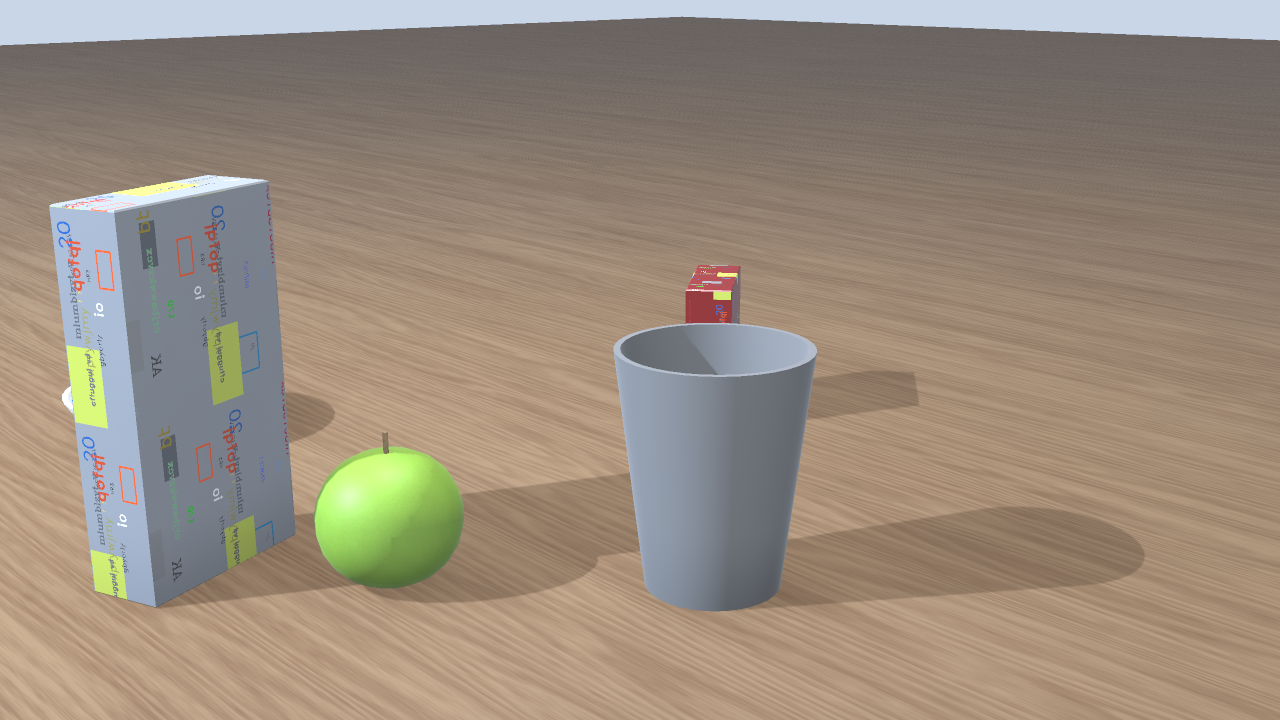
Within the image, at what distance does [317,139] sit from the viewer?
229.6 centimetres

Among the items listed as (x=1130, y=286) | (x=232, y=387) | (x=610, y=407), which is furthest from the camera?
(x=1130, y=286)

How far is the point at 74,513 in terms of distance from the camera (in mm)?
752

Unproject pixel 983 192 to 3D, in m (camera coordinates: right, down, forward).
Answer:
(0.425, -0.207, 1.758)

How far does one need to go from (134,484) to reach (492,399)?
341mm

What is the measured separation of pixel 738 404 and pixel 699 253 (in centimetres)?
81.5

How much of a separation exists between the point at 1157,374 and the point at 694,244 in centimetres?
56.3

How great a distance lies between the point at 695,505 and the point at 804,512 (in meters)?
0.147

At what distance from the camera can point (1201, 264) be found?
4.412 ft

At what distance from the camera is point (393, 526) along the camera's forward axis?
62.8 centimetres

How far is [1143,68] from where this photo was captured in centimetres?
366.5

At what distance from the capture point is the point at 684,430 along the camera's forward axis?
0.605 metres

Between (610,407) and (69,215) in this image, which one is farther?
(610,407)

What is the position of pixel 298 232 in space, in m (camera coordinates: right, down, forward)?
(-0.365, -0.136, 1.519)

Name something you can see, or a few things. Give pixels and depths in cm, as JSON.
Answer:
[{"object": "box", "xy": [175, 380], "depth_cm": 63.4}]

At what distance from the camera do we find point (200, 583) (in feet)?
2.180

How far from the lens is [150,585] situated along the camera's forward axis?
639mm

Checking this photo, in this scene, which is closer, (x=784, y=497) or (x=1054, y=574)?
(x=784, y=497)
